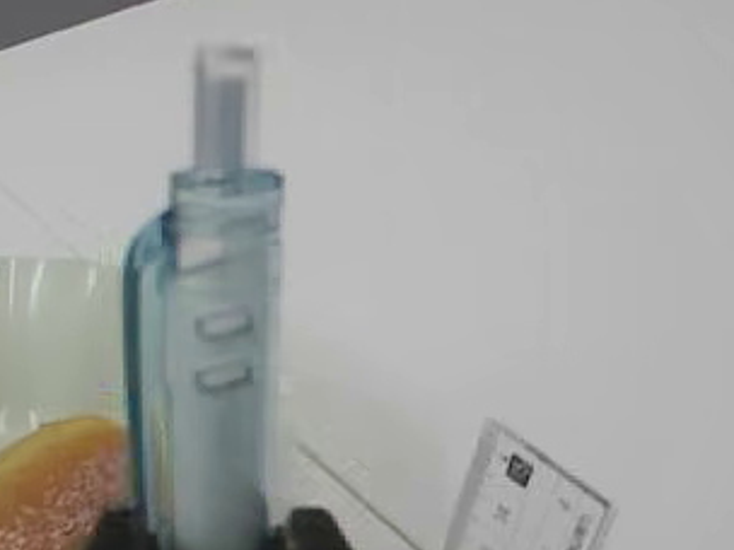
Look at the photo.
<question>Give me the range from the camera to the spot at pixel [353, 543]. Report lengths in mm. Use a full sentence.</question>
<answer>Seen from the camera, the spot at pixel [353, 543] lies at a depth of 414 mm.</answer>
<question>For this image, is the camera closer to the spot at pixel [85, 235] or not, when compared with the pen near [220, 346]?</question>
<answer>No.</answer>
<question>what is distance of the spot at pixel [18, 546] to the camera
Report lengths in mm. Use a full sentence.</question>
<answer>The spot at pixel [18, 546] appears at a camera distance of 322 mm.</answer>
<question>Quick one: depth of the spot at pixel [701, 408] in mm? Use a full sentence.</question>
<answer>The camera sees the spot at pixel [701, 408] at a depth of 478 mm.</answer>
